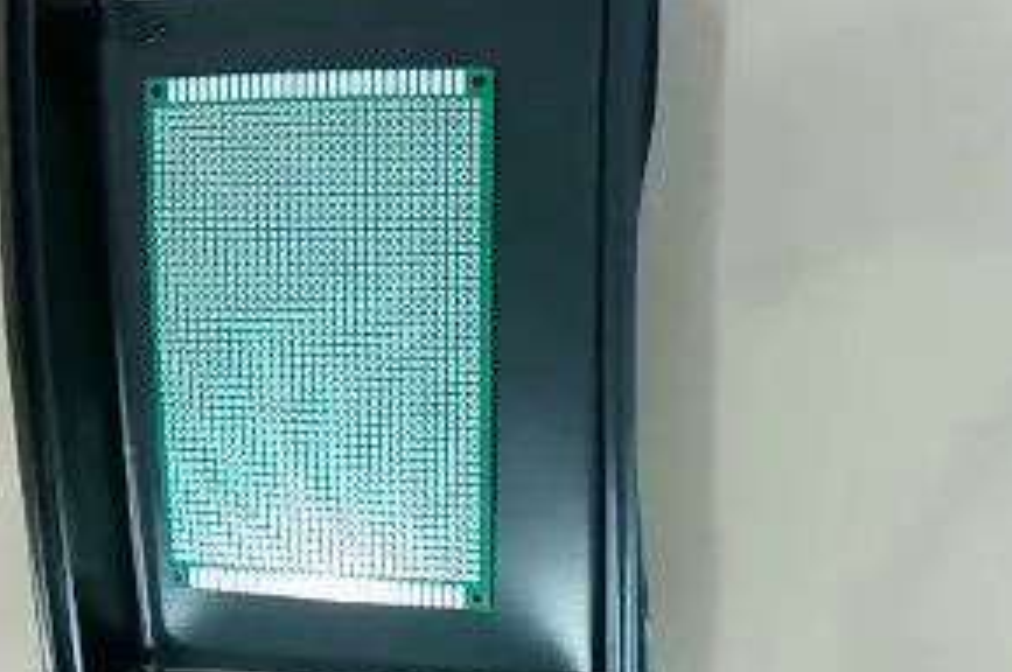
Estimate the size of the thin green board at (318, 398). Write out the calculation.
Real span ≈ 12.0 cm
Endpoints: (317, 595), (320, 70)
Span in pixels = √((320 - 317)² + (595 - 70)²) = 525 px
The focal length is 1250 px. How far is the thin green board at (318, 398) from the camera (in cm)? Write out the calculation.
Depth = focal length · real span / span in pixels = 1250 · 12.0 / 525 = 28.6 cm
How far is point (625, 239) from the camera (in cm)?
22.8
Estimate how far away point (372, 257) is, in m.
0.26
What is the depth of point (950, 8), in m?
0.23
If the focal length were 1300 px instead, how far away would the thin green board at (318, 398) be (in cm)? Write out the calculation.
Depth = focal length · real span / span in pixels = 1300 · 12.0 / 525 = 29.7 cm
